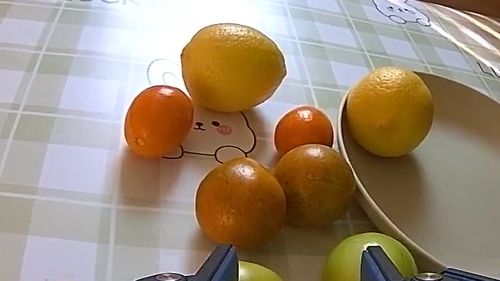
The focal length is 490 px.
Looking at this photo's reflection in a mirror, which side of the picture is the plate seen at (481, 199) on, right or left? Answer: left
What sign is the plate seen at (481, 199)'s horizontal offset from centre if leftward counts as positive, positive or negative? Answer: negative
